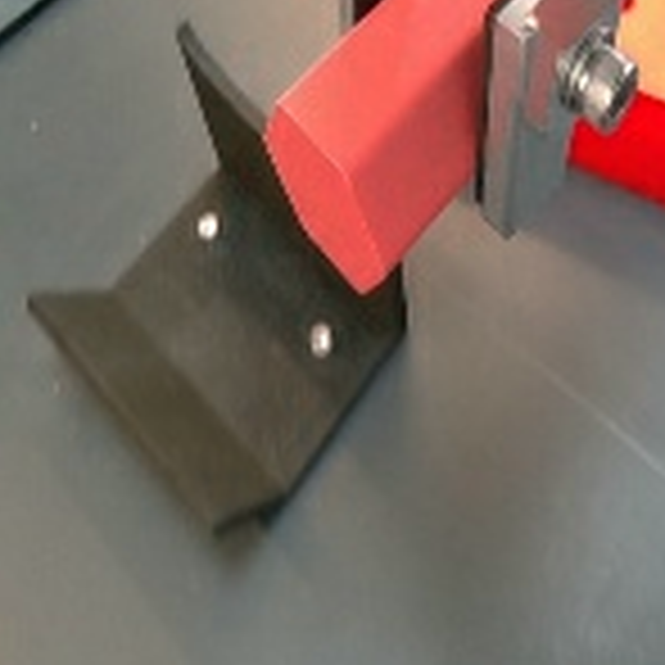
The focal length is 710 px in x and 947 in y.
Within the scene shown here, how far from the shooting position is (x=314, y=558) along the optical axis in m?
0.285

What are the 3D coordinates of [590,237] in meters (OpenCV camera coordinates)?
(0.121, -0.033, 0.319)

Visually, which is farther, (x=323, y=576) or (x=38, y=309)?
(x=38, y=309)

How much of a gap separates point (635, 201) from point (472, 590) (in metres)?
0.160

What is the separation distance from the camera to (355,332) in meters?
0.311

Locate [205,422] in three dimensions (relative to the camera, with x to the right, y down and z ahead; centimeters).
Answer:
(-5.1, 2.7, 30.0)

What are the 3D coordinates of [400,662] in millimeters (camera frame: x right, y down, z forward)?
(26, 90, 265)

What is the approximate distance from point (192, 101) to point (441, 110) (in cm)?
29.8

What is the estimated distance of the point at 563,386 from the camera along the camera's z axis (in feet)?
0.962

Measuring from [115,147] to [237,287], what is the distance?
110 mm

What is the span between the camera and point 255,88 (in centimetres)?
39.1

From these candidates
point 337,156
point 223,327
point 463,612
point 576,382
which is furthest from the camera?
point 223,327

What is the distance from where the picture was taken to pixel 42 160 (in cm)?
39.4

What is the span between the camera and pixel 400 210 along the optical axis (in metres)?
0.123

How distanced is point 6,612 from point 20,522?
0.028m

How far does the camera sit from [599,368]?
29.4 centimetres

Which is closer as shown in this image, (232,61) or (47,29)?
(232,61)

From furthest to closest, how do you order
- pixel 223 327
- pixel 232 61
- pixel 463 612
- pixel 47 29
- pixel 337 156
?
pixel 47 29, pixel 232 61, pixel 223 327, pixel 463 612, pixel 337 156

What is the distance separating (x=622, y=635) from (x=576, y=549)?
0.090ft

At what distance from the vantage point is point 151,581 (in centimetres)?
29.4

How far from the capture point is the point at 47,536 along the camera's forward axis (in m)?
0.310

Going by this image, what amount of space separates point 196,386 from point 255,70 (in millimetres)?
151

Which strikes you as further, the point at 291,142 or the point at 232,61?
the point at 232,61
